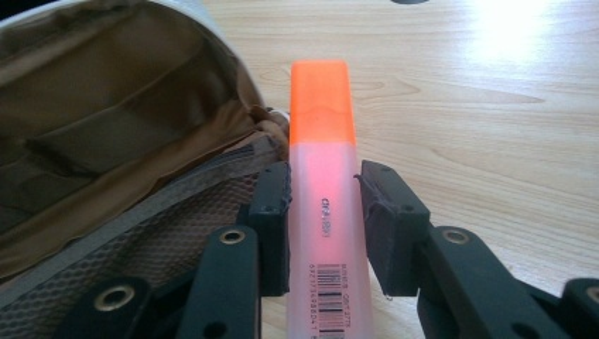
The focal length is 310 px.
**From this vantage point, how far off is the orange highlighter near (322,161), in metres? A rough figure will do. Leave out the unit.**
0.09

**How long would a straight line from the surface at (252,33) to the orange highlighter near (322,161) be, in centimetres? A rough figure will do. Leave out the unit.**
26

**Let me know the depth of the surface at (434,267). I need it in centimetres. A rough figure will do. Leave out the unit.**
7

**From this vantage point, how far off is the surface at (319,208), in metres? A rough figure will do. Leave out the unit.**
0.08

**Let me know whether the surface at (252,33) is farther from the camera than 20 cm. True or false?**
true

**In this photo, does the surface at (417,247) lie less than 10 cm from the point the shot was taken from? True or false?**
true

